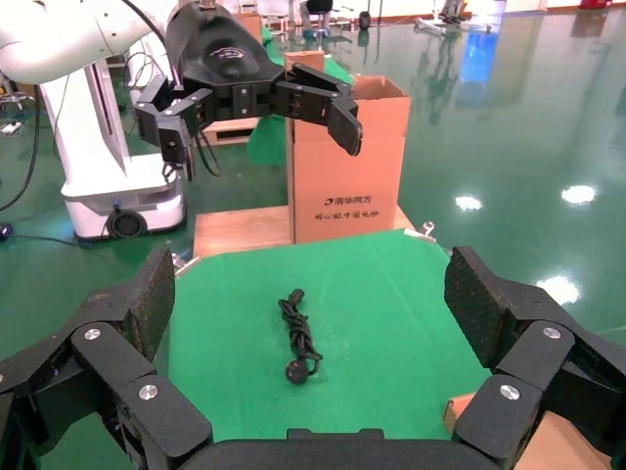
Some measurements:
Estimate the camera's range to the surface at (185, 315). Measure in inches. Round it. 31 in
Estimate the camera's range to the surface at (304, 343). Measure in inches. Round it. 28 in
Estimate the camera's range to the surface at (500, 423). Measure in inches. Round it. 3 in
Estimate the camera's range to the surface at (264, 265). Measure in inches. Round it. 36 in
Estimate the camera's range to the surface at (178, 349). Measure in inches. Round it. 28 in
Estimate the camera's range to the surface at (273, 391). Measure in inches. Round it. 25 in
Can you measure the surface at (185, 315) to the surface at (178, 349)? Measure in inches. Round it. 3 in
